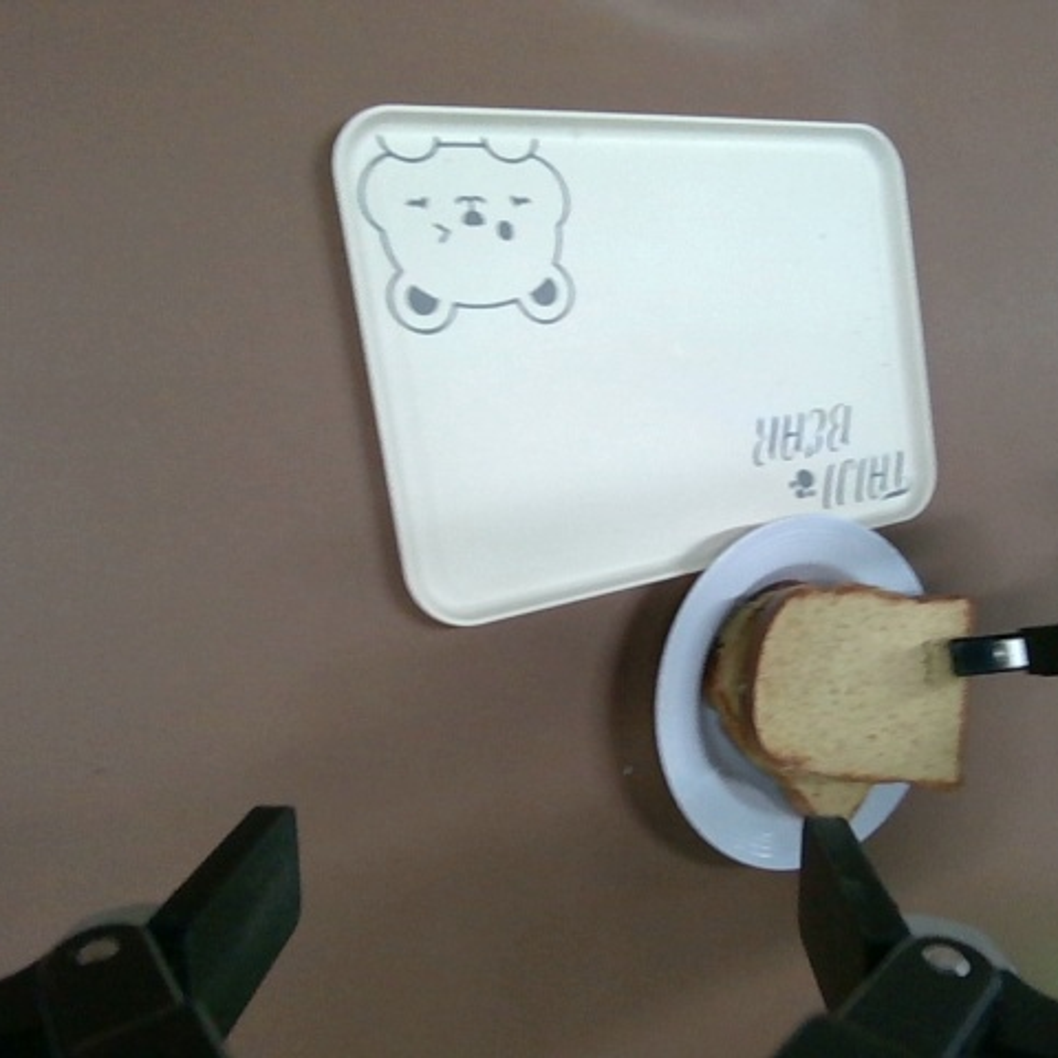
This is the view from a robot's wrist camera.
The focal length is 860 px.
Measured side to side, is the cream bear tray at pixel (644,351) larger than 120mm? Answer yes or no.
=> Yes
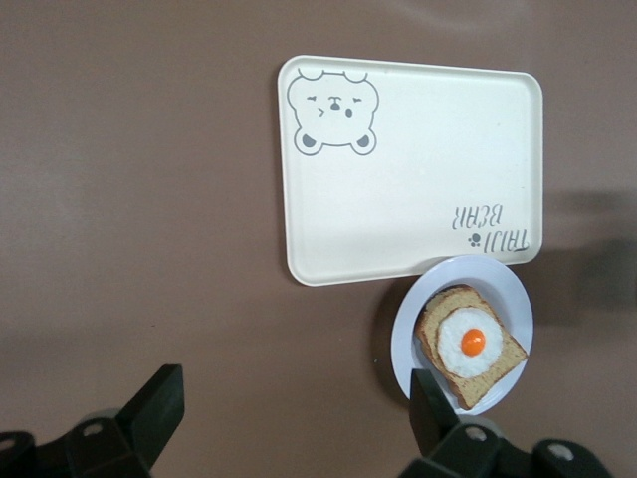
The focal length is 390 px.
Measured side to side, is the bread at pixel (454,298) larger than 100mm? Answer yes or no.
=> Yes
